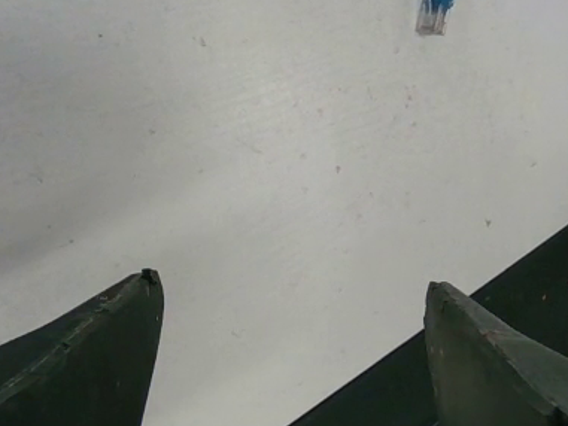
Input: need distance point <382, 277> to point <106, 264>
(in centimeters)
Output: ~14.1 cm
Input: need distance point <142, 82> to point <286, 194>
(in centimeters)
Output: ~7.7 cm
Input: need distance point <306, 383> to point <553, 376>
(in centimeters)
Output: ~21.9 cm
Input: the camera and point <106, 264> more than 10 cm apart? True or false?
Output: true
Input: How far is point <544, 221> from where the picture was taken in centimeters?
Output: Maybe 39.8 cm.
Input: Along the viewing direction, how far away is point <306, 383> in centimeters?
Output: 29.6 cm.
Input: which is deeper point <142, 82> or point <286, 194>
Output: Point <286, 194> sits farther back.
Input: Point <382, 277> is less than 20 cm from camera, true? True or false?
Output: false
